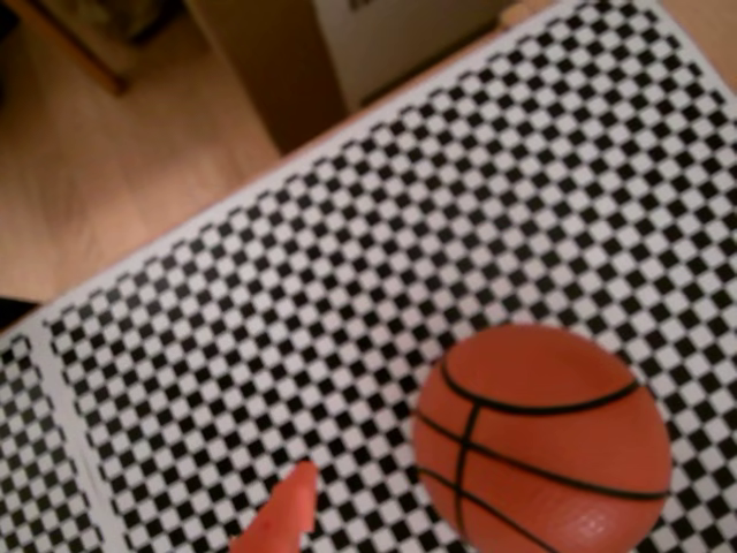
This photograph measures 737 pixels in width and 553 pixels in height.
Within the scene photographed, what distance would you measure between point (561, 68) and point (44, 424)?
0.243m

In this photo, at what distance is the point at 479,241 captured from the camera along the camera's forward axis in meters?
0.148

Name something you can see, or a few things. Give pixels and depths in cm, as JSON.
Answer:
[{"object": "checkered mat", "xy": [379, 265], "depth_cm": 15.0}, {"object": "ball", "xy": [541, 438], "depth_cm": 8.0}]

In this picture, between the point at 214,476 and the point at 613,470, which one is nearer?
the point at 613,470

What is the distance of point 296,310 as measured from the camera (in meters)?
0.152

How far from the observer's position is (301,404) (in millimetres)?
147

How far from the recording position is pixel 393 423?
0.144m

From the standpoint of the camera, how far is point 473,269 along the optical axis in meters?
0.147

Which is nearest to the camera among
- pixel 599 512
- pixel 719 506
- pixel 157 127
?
pixel 599 512

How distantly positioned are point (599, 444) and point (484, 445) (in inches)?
0.86

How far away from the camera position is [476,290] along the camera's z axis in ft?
0.478

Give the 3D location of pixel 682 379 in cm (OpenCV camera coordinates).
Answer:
(10.7, 3.3, 13.5)

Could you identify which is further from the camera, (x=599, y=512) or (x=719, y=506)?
(x=719, y=506)

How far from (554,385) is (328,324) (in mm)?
85

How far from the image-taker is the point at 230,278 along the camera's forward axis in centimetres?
15.6

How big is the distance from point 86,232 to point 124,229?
0.080 meters

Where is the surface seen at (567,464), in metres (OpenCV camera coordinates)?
(0.039, 0.036, 0.078)

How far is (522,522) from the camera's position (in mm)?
81
